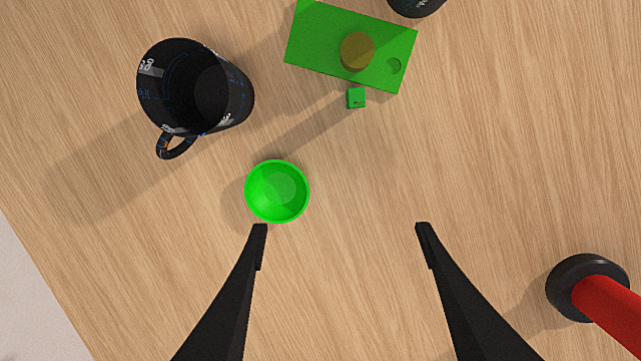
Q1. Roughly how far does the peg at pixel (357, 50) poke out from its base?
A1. 0.032 m

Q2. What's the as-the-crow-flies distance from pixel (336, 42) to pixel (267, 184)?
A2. 0.184 m

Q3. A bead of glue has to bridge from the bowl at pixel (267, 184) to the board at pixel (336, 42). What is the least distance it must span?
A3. 0.108 m

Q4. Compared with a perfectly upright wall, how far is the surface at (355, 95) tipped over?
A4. 90 deg

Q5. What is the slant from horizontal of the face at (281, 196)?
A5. 0 deg

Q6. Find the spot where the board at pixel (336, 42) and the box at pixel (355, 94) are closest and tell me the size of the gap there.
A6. 0.008 m

